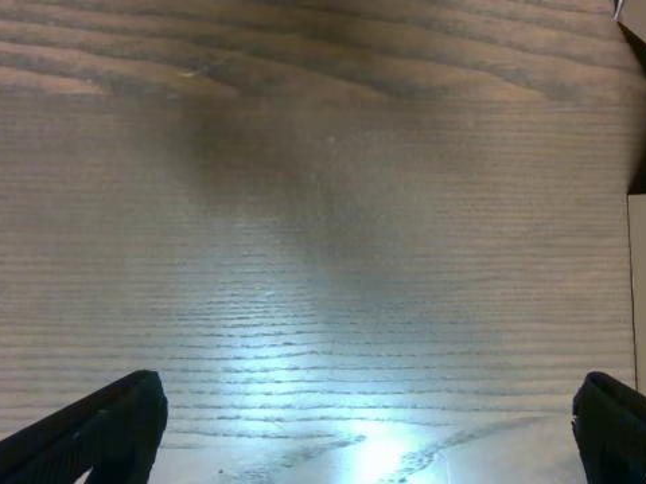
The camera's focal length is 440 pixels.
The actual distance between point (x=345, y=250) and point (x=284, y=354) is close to 2.5in.
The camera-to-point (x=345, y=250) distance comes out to 9.0in.
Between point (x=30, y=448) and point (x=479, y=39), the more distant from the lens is point (x=479, y=39).
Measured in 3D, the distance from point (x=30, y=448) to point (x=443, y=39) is 9.1in.
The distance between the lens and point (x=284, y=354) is 9.2in.
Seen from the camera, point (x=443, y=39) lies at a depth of 8.7in.
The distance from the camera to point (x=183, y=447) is 9.2in.
